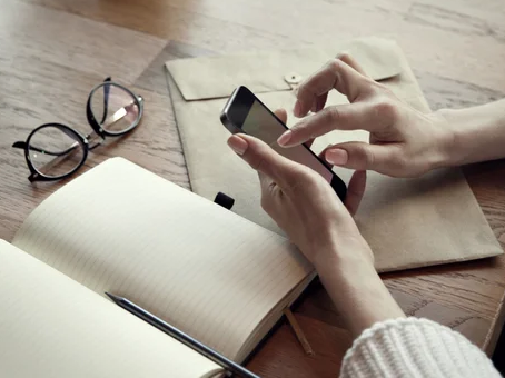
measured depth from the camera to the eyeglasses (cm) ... 100.6
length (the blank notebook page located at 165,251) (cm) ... 20.3
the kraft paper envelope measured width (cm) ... 18.7
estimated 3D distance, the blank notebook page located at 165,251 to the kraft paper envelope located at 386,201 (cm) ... 19.7
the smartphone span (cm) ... 12.1
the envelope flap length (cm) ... 21.0
